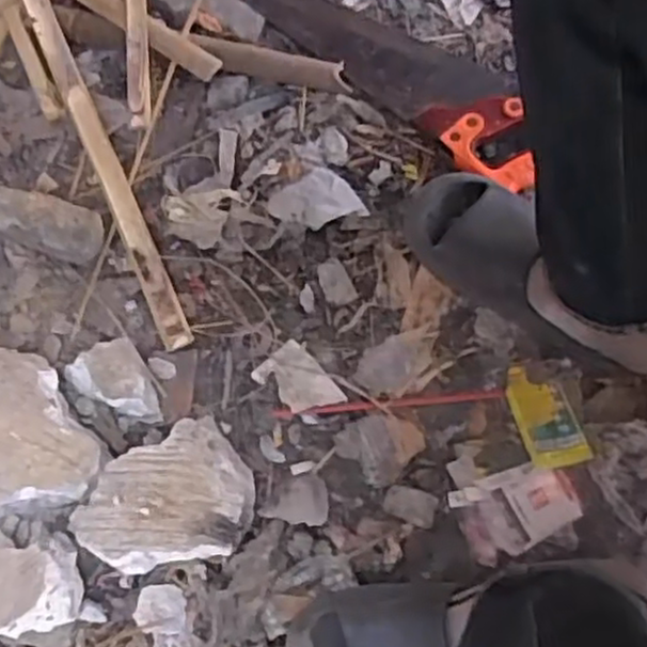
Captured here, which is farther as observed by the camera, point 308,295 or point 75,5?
point 75,5

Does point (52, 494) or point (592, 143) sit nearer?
point (592, 143)

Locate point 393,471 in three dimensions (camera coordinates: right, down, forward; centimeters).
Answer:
(6.7, 14.2, 76.6)

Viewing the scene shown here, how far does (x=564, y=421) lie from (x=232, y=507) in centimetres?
32.9

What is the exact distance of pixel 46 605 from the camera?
0.71 meters

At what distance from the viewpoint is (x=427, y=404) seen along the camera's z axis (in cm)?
79.2

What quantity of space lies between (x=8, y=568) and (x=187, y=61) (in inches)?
22.64

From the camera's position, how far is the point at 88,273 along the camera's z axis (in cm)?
88.2

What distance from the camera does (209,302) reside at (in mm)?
849

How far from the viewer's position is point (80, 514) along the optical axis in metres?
0.73

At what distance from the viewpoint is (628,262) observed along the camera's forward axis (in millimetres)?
661

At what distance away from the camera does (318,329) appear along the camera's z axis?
82.5cm

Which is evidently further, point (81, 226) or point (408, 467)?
point (81, 226)

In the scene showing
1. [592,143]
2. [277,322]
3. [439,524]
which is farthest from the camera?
[277,322]

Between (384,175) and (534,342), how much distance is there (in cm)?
25.1

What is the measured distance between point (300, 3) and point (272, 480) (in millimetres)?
569

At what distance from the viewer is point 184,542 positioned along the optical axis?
713mm

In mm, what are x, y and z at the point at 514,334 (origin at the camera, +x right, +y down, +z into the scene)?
(194, 11, 815)

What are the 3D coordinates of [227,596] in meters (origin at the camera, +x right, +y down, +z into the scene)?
(-0.087, 0.248, 0.723)

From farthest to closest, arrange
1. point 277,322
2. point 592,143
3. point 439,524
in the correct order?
point 277,322 → point 439,524 → point 592,143

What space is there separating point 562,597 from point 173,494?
35.5 centimetres

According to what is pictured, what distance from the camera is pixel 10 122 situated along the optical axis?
95.1 centimetres

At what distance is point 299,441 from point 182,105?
43.2 cm
